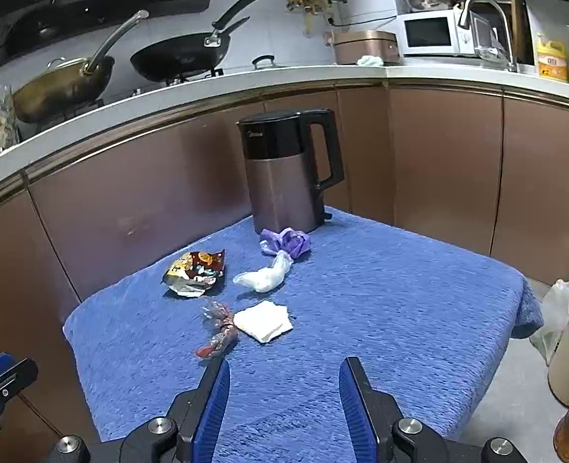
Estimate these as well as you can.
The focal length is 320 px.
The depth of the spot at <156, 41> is 100 centimeters.
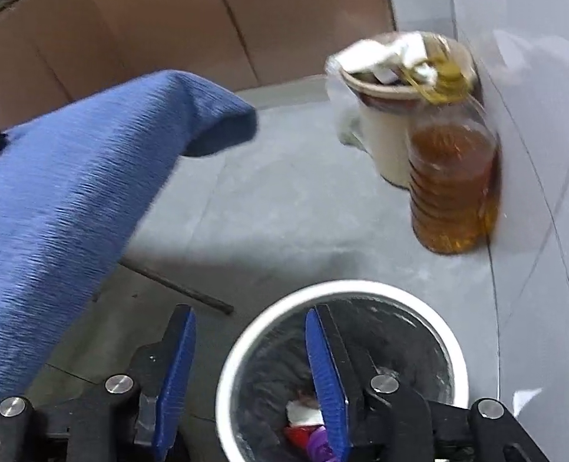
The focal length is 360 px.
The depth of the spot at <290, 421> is 44 centimeters.
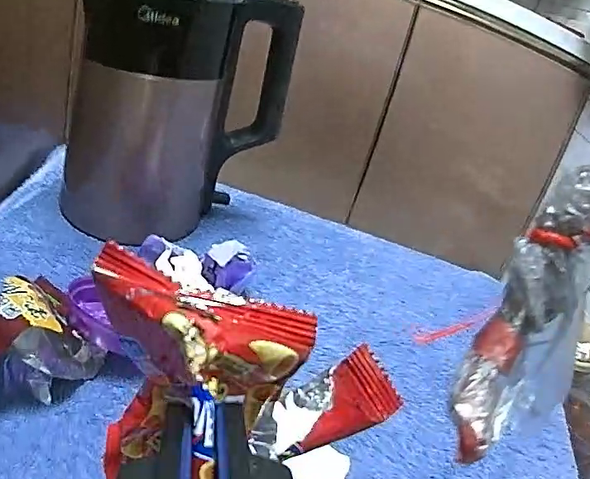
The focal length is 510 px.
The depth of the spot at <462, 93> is 108 centimeters.
